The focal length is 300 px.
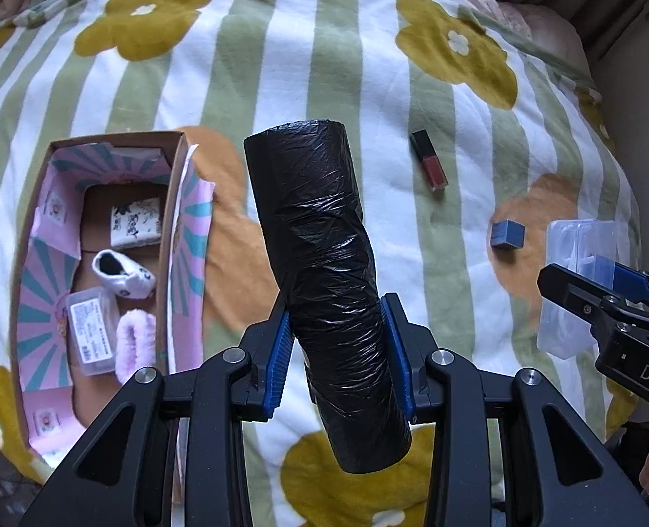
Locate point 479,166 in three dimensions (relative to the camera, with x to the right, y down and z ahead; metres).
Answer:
(0.229, -0.138, 0.385)

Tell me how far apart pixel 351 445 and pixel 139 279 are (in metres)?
0.25

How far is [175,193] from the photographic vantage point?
22.1 cm

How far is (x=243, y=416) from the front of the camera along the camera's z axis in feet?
0.23

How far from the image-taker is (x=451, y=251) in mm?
372

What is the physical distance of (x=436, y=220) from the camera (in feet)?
1.22

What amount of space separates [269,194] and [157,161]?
23.0 cm

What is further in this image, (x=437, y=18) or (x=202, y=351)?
(x=437, y=18)

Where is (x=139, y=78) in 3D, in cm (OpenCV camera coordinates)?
(-26.2, -24.3, 29.9)

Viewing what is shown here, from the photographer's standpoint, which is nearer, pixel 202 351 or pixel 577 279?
pixel 577 279

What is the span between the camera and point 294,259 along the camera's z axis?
0.10 m

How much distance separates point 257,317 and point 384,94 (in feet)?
1.07

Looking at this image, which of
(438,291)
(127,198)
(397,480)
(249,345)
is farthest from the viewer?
(438,291)

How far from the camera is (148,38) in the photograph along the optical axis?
29.4 centimetres

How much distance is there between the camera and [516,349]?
35.5 centimetres

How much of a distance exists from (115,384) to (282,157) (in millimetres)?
318

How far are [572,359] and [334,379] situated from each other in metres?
0.48

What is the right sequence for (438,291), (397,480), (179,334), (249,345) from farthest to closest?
(438,291) > (397,480) > (179,334) > (249,345)

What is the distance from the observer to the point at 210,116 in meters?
0.33

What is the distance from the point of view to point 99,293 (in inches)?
9.75

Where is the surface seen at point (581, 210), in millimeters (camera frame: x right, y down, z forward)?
(478, -80, 402)

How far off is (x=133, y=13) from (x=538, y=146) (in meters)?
0.74

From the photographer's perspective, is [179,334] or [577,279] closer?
[577,279]
